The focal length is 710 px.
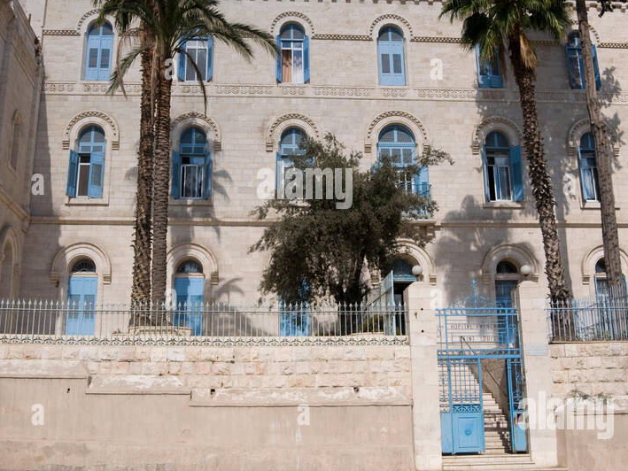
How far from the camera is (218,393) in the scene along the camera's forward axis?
13725mm

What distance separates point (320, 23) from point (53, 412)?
617 inches

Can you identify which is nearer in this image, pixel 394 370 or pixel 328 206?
pixel 394 370

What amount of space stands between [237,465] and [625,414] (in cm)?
742

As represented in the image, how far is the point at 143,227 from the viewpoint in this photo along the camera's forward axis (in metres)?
16.3

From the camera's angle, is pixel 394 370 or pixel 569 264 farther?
pixel 569 264

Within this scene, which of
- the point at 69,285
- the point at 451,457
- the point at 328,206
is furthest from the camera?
the point at 69,285

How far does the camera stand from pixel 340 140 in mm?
22822

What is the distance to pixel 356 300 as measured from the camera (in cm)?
1766

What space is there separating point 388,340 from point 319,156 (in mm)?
6065

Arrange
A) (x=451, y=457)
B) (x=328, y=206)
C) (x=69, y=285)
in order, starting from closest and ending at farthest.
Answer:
(x=451, y=457) < (x=328, y=206) < (x=69, y=285)

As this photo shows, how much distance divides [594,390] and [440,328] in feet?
10.6

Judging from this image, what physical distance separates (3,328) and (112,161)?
7376mm

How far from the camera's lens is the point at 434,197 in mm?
22491

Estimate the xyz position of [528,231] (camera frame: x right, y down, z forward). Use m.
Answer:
(6.78, -0.13, 22.67)

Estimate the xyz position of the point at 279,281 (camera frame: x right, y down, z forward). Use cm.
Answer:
(-90, 119, 1860)

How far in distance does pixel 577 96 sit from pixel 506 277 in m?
6.82

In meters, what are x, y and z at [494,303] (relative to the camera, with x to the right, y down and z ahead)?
(5.40, 2.02, 21.43)

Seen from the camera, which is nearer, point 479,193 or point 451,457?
point 451,457

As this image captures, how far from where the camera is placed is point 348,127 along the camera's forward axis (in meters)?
23.0

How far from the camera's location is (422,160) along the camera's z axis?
19345 mm

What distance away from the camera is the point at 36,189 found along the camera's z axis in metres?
21.9

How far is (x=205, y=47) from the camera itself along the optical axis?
23.4m
